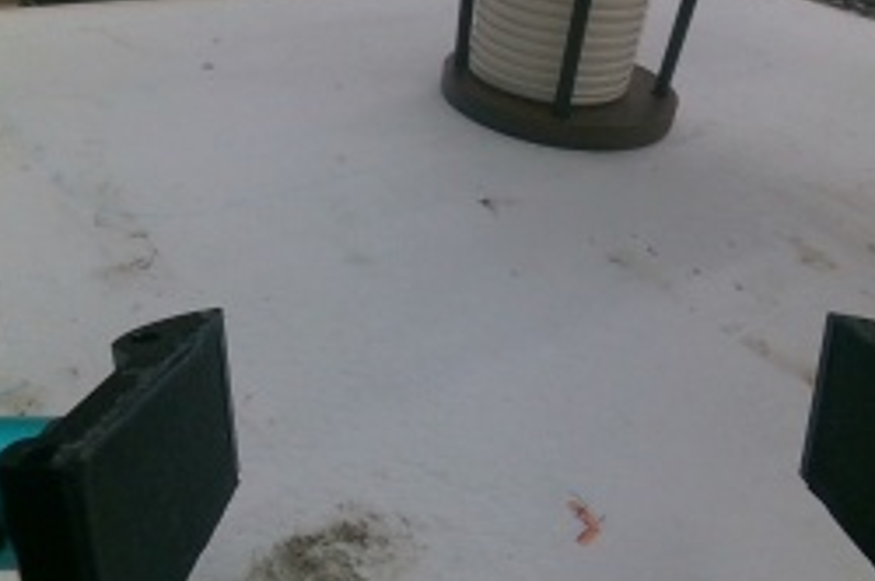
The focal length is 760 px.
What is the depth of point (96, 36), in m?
0.35
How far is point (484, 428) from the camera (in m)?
0.18
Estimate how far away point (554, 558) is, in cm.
15.3
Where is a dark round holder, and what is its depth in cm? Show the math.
Position in the image: (614, 127)
Opposite edges: (448, 99), (672, 112)
Size in the image = √((672 − 448)² + (112 − 99)²) = 224 px
True size ≈ 9.8 cm
Distance = focal length × true size / size in the image = 760 × 9.8 / 224 = 33.3 cm
